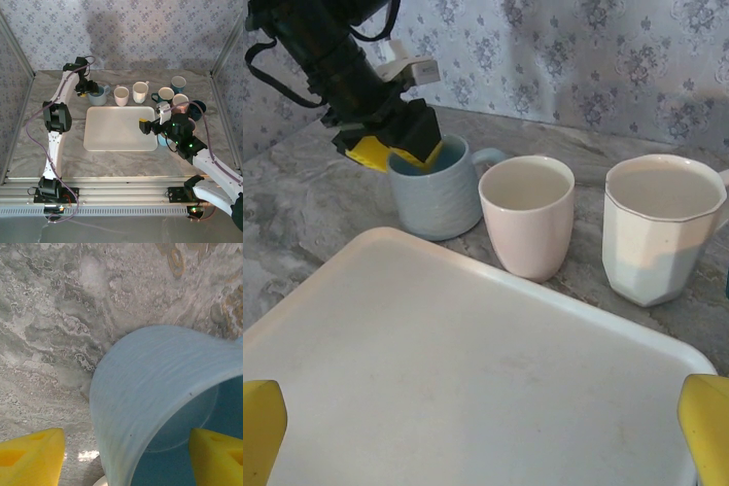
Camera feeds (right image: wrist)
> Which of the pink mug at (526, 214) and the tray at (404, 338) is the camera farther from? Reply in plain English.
The tray, it's more distant.
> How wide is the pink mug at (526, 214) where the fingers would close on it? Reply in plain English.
7.8 centimeters, roughly.
